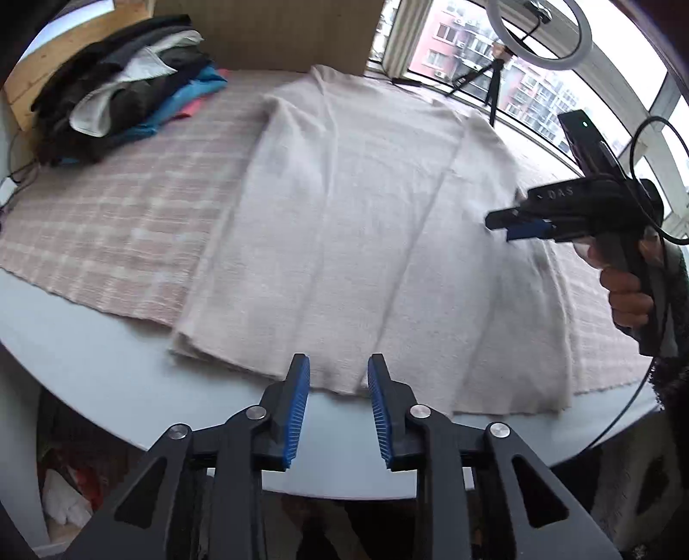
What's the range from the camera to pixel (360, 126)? 32 centimetres, roughly.
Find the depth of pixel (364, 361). Around 17 centimetres.
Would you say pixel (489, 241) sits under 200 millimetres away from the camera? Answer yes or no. No.
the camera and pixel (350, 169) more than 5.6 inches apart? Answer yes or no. Yes.
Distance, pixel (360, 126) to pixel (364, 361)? It comes to 31 centimetres.
